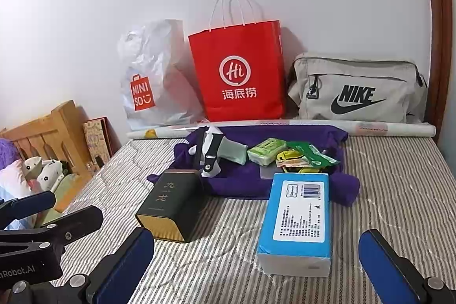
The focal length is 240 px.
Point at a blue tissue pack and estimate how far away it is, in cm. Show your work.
Location: (297, 218)
Edges: (262, 224), (330, 225)
Apparent size = √((330 - 262)² + (225 - 224)²) = 68 px
True size ≈ 8.9 cm
Distance = focal length × true size / apparent size = 240 × 8.9 / 68 = 31.4 cm
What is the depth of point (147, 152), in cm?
63.5
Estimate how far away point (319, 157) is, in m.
0.443
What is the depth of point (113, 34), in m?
0.697
